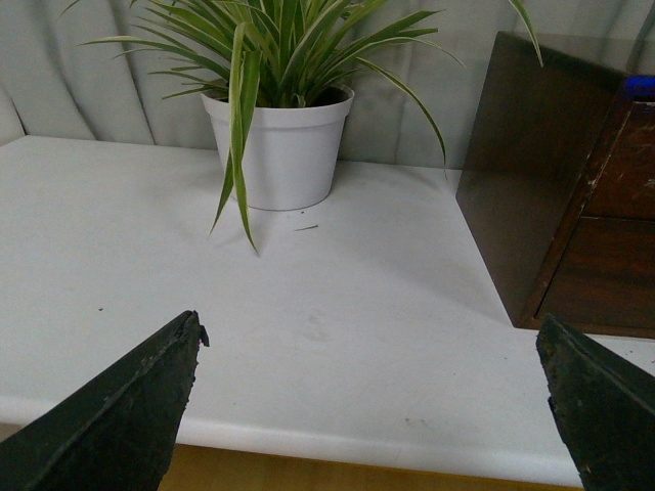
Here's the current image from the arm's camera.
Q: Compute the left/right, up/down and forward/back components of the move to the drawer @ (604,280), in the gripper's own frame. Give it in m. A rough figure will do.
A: 0.21 meters to the right, 0.11 meters down, 0.18 meters forward
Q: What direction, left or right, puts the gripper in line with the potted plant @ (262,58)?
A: left
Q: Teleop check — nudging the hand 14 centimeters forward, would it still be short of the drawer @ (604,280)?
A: yes
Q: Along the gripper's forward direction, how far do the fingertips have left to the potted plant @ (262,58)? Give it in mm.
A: 397 millimeters
